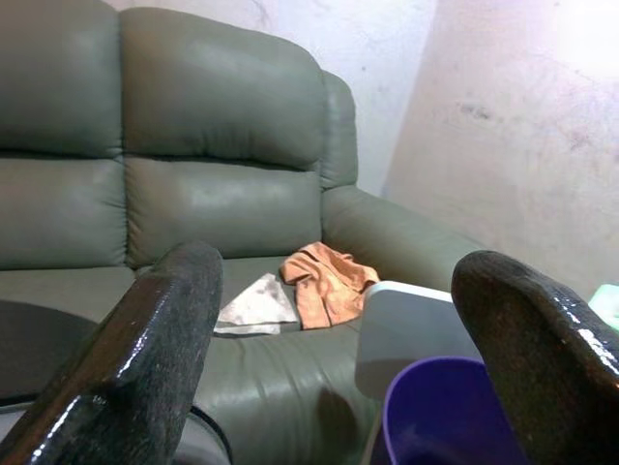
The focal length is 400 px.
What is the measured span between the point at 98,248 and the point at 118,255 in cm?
4.4

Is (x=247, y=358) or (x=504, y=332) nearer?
(x=504, y=332)

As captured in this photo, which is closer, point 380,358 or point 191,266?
point 191,266

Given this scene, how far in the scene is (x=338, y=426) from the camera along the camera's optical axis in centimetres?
65.4

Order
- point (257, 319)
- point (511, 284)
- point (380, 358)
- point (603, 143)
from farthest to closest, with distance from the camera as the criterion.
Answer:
point (603, 143), point (257, 319), point (380, 358), point (511, 284)

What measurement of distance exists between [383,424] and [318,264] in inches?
21.99

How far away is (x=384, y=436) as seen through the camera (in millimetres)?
396

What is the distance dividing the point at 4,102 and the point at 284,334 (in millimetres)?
723

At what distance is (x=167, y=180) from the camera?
917 mm

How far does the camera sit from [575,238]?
107.0cm

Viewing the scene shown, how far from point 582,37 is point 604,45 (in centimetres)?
6.5

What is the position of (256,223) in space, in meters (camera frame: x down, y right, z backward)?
(-0.022, -0.147, -1.006)

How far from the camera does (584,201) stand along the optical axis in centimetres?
105.2

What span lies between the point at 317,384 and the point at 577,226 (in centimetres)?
85.9

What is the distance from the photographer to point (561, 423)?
2.53 inches

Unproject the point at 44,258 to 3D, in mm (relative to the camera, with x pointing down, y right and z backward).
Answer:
(54, -558, -806)

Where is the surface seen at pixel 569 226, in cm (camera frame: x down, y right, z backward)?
(-1.6, 70.3, -108.5)

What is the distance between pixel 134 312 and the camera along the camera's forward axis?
65 mm

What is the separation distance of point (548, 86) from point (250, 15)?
0.900m

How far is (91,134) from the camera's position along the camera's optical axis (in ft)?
2.782

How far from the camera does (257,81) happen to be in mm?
978

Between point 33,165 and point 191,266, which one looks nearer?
point 191,266

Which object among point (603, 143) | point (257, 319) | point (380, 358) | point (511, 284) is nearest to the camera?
point (511, 284)
